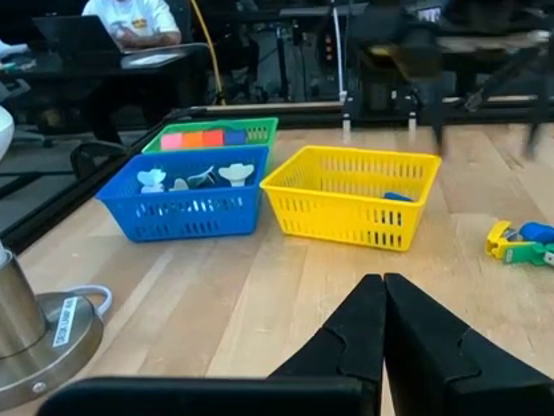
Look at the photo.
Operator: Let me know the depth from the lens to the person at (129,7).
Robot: 2.237 m
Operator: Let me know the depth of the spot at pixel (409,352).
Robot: 0.072 m
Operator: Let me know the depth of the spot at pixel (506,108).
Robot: 0.665 m
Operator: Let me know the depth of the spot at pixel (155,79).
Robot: 2.289 m
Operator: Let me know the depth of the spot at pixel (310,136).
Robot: 0.693 m
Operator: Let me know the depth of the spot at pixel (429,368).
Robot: 0.062 m
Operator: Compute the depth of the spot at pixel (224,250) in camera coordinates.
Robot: 0.418 m
